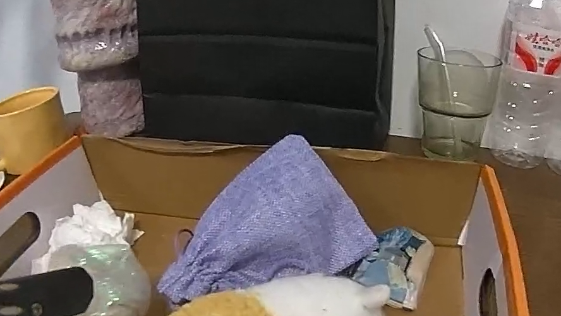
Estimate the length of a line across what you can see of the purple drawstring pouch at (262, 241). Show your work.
Physical span: about 13.0 cm
Opposite edges: (177, 303), (340, 185)
Apparent span = sqrt((340 - 177)^2 + (303 - 185)^2) = 201 px
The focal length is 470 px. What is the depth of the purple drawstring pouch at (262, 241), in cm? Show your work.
Depth = focal length * physical span / apparent span = 470 * 13.0 / 201 = 30.4 cm
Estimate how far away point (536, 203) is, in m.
0.41
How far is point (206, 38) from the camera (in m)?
0.43
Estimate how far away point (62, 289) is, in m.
0.16
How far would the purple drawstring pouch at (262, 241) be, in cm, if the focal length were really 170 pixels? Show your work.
Depth = focal length * physical span / apparent span = 170 * 13.0 / 201 = 11.0 cm
